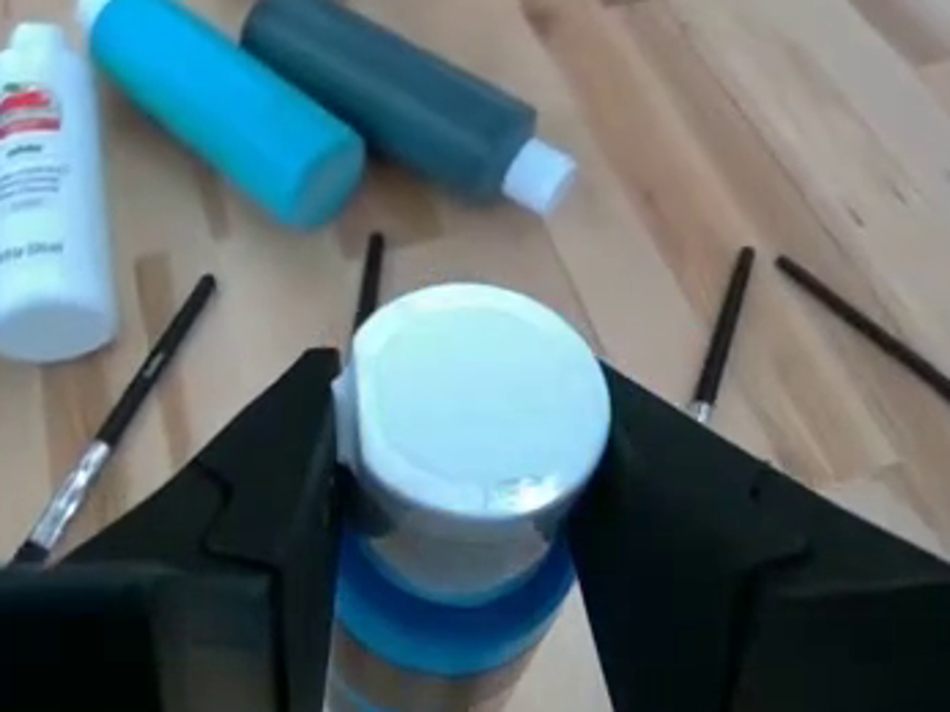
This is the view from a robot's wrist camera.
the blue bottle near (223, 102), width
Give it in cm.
4.7
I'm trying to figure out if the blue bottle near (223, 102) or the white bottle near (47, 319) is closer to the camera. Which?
white bottle
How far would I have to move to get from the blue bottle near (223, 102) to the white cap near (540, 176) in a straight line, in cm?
13.8
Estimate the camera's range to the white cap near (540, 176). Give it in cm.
36.8
